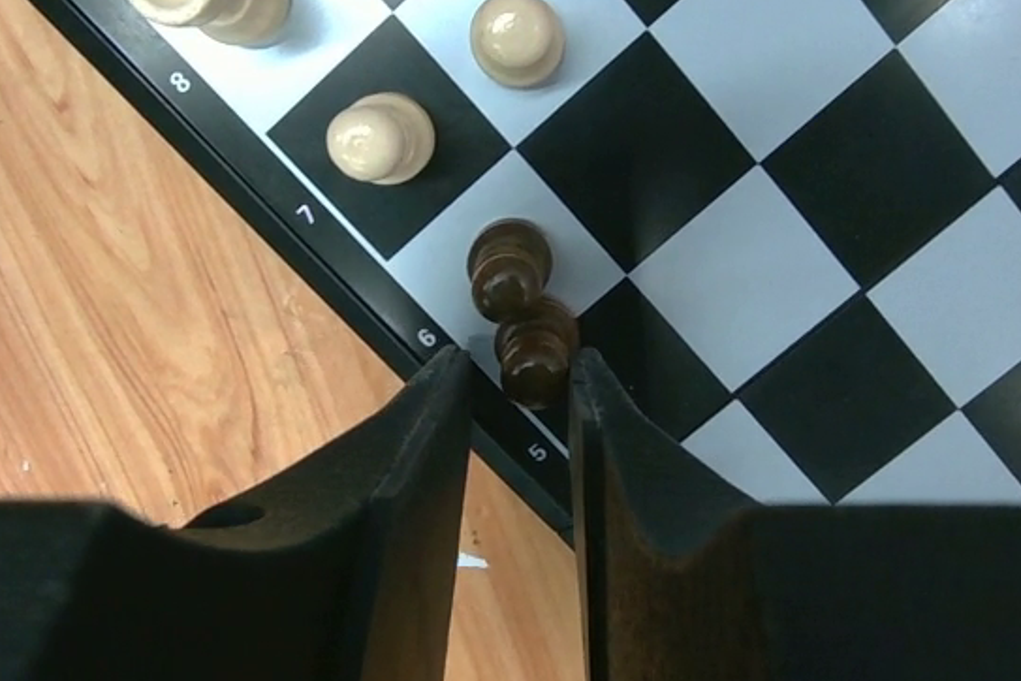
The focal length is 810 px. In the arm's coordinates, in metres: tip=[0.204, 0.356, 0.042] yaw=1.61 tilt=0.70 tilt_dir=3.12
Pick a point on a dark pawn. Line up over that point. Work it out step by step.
Dark pawn: pixel (510, 254)
Where the gripper would land: (518, 366)
Gap right in the image ~ -0.001 m
Gap up in the image ~ 0.022 m
Image right, in the arm's axes = (cos(yaw), sin(yaw)) = (cos(1.61), sin(1.61)) = (-0.039, 0.999)
Image up, in the arm's axes = (-sin(yaw), cos(yaw)) = (-0.999, -0.039)
Move = gap right * image right + gap up * image up = -0.001 * (-0.039, 0.999) + 0.022 * (-0.999, -0.039) = (-0.022, -0.002) m
New position = tip + move = (0.204, 0.356) + (-0.022, -0.002) = (0.182, 0.354) m
Length of the move = sqrt((-0.022)**2 + (-0.002)**2) = 0.022 m
Lined up to begin with (within 0.02 m)? 0.022 >= 0.02, so no
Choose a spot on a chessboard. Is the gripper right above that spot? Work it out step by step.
Chessboard: pixel (920, 160)
Where the gripper would land: (518, 366)
Gap right in the image ~ 0.074 m
Gap up in the image ~ 0.037 m
Image right, in the arm's axes = (cos(yaw), sin(yaw)) = (cos(1.61), sin(1.61)) = (-0.039, 0.999)
Image up, in the arm's axes = (-sin(yaw), cos(yaw)) = (-0.999, -0.039)
Move = gap right * image right + gap up * image up = 0.074 * (-0.039, 0.999) + 0.037 * (-0.999, -0.039) = (-0.040, 0.072) m
New position = tip + move = (0.204, 0.356) + (-0.040, 0.072) = (0.164, 0.428) m
Length of the move = sqrt((-0.040)**2 + 0.072**2) = 0.082 m
Lined up (within 0.02 m)? 0.082 >= 0.02, so no
